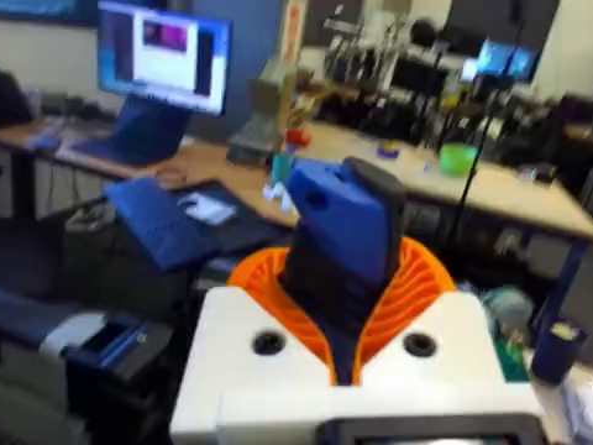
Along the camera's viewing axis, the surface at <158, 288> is 254 cm out.
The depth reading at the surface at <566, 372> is 75 cm.
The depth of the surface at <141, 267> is 270 cm.
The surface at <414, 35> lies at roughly 529 cm from the camera.
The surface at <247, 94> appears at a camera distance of 244 cm.
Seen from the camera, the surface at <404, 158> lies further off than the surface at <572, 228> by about 57 cm.
